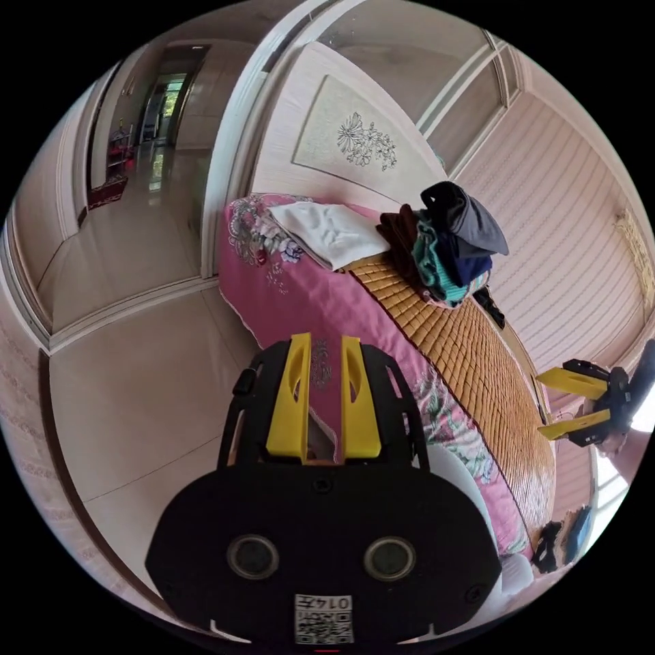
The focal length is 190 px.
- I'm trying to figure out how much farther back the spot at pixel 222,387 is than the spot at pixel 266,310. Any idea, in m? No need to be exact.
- about 0.14 m
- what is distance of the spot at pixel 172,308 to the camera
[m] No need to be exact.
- about 0.68 m
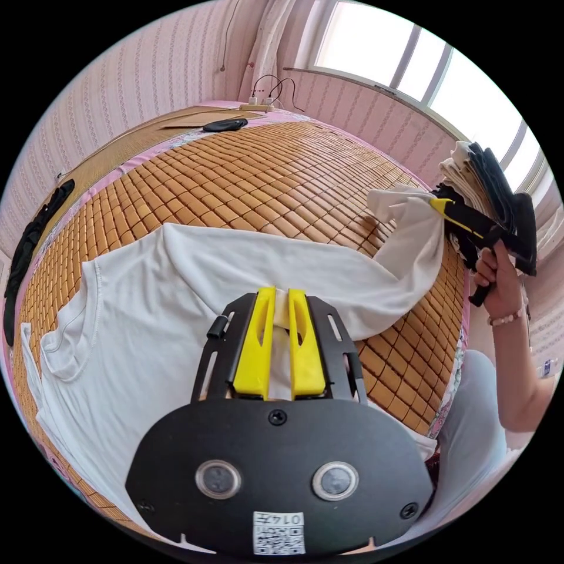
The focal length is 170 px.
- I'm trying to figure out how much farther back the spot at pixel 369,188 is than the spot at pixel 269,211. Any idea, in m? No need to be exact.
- about 0.10 m
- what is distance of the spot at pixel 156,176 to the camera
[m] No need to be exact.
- about 0.28 m
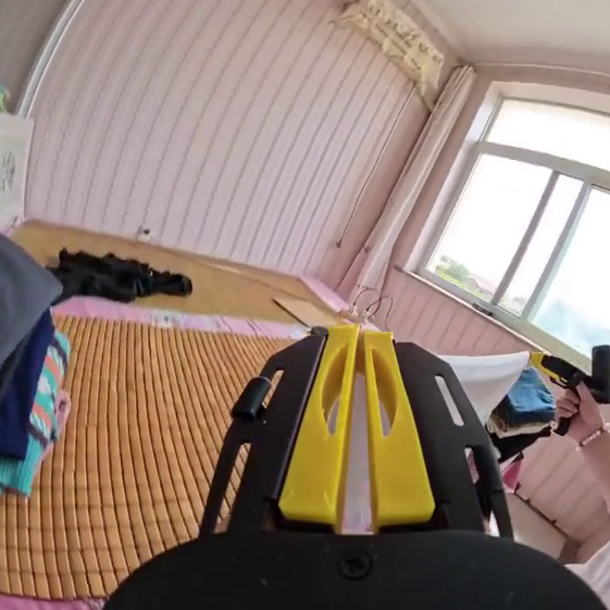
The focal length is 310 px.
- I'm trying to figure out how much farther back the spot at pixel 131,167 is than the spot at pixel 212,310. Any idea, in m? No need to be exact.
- about 0.25 m
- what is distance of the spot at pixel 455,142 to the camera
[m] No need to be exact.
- about 2.32 m
